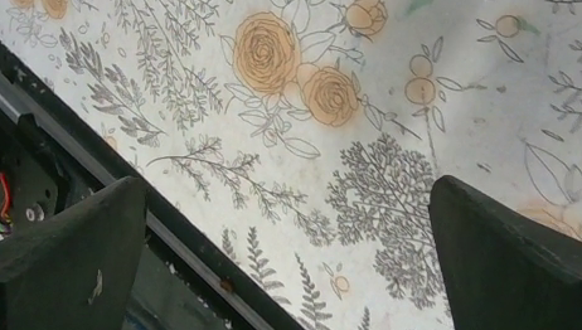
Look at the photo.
Which sits closer to the camera, point x=268, y=256 or point x=72, y=219, in this frame?

Point x=72, y=219.

Depth to point x=233, y=28, please. A rough figure will do. Don't use digits.

Twenty-seven centimetres.

Measure point x=427, y=92 to point x=329, y=6, straight line. A rough figure will do. Don't use digits.

Six centimetres.

